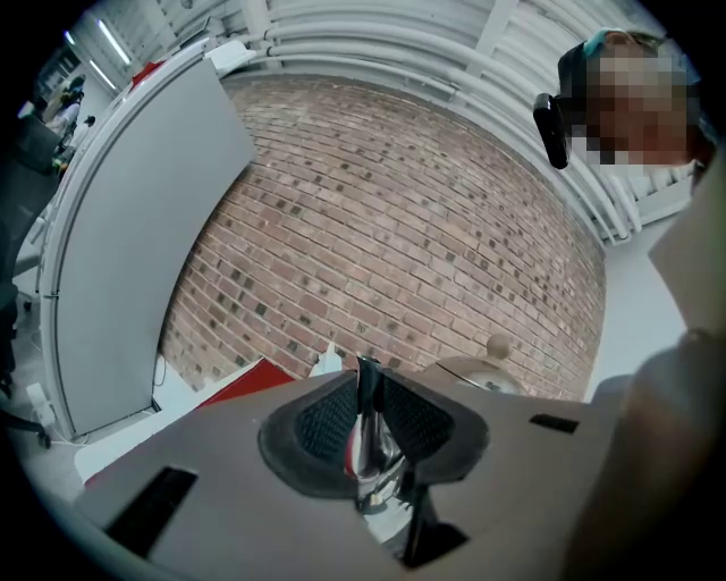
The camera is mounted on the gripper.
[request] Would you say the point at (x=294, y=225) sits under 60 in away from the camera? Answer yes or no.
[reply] yes
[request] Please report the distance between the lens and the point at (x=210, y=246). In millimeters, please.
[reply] 599 mm
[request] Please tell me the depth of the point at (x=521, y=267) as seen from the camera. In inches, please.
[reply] 26.0 in
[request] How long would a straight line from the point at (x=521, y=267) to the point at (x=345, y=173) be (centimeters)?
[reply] 93.2 cm
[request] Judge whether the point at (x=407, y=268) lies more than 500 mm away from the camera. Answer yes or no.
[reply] yes
